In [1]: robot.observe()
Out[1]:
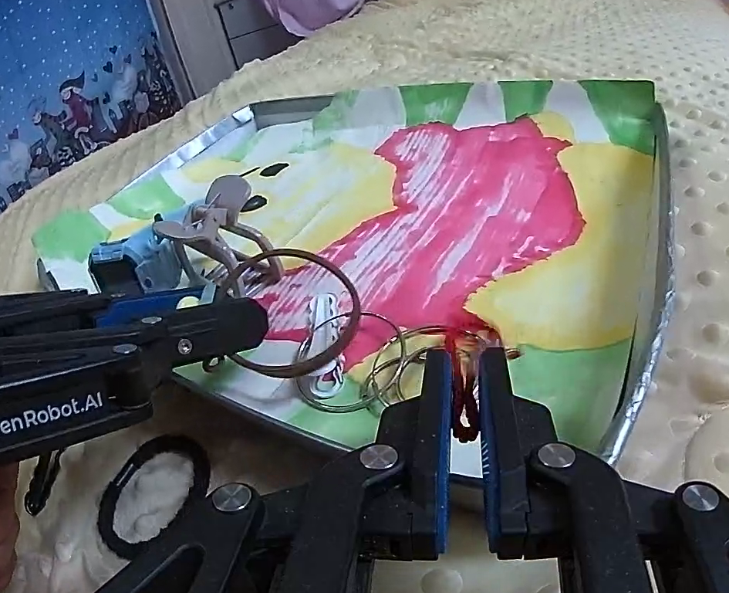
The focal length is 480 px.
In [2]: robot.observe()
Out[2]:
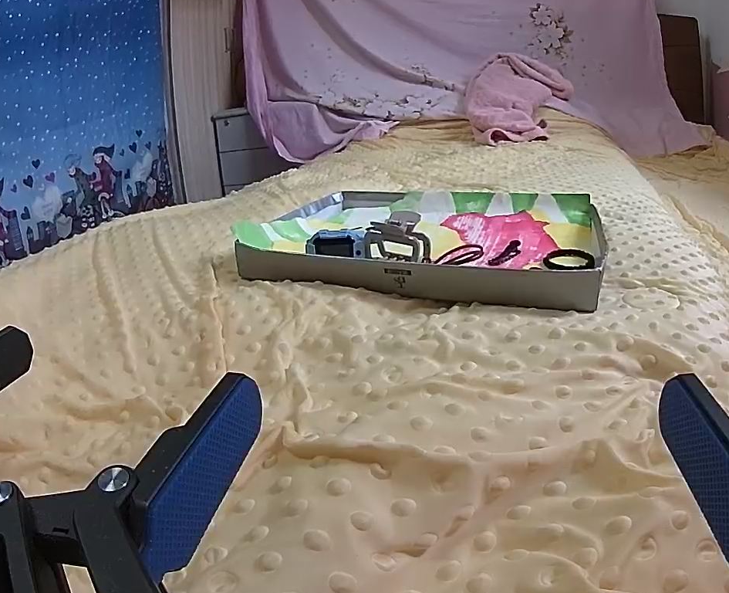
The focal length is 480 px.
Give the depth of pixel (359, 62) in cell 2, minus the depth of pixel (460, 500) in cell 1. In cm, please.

146.3

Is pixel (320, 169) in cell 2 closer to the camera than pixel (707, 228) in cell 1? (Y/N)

N

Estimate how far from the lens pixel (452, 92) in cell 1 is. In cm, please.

30.2

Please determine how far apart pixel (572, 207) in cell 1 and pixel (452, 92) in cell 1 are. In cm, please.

13.4

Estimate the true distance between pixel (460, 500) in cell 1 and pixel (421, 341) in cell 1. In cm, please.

7.4

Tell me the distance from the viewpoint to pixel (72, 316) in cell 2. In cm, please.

37.7

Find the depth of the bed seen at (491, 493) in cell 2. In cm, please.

20.4

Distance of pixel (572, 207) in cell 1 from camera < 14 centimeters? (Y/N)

N

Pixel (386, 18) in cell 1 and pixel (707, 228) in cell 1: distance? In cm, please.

75.4

